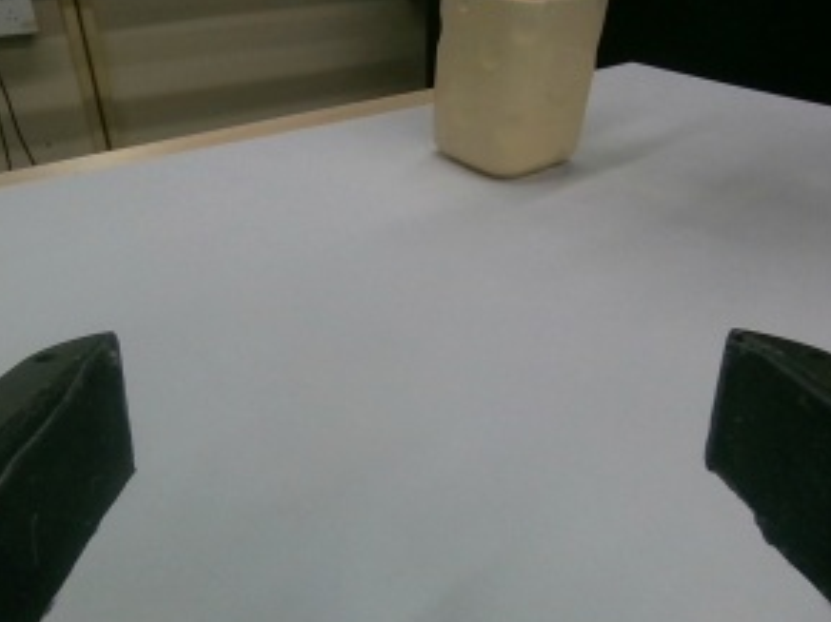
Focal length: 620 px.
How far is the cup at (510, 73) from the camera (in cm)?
39.7
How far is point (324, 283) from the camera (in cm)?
30.1
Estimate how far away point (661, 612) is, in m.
0.165
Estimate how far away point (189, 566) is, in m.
0.176
